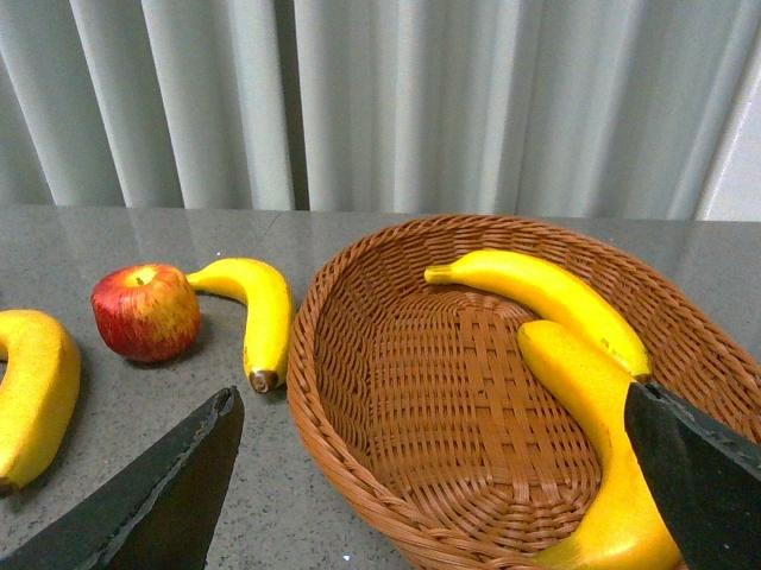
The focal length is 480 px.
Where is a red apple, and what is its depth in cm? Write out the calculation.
Location: (146, 311)
Opposite edges: (136, 266), (158, 361)
Apparent size = √((158 - 136)² + (361 - 266)²) = 98 px
Actual size ≈ 7.3 cm
Depth = focal length × actual size / apparent size = 480 × 7.3 / 98 = 35.8 cm
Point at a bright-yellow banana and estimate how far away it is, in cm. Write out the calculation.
Location: (529, 279)
Opposite edges: (459, 259), (641, 341)
Apparent size = √((641 - 459)² + (341 - 259)²) = 200 px
Actual size ≈ 15.7 cm
Depth = focal length × actual size / apparent size = 480 × 15.7 / 200 = 37.7 cm
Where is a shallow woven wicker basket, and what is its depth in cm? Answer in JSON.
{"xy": [423, 416], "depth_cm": 29.8}
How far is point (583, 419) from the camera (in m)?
0.269
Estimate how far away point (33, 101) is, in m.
0.592
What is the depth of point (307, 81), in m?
0.567
